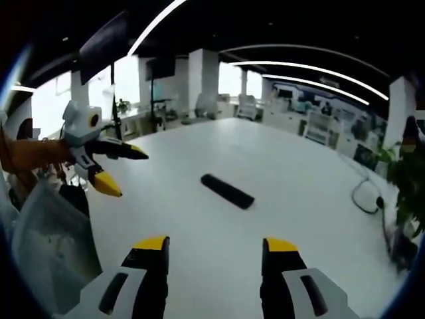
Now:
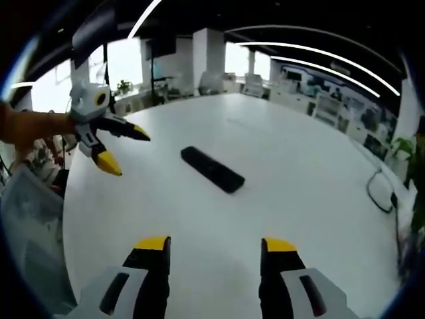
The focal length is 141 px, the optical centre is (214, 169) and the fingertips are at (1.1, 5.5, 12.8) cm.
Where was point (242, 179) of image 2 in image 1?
[251, 198]
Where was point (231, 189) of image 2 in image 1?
[243, 206]
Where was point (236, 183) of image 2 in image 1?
[247, 202]
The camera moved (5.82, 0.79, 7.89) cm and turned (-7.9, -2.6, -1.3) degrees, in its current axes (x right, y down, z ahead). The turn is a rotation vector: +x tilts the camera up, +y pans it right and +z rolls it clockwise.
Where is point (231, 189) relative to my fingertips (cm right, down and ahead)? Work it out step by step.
Match in image 1: (243, 206)
Lens distortion: too large to triangulate
Depth by eye ≈ 22.3 cm
Right of the camera = (x − centre x) × depth ÷ focal length = (231 − 214) × 22.3 ÷ 141 = 2.7 cm
Down from the camera = (y − centre y) × depth ÷ focal length = (189 − 169) × 22.3 ÷ 141 = 3.2 cm
Offset = (right, down, depth) − fingertips = (2.7, 3.2, 22.3) − (1.1, 5.5, 12.8) = (1.6, -2.3, 9.5) cm
Would the fingertips close on that exact spot? no
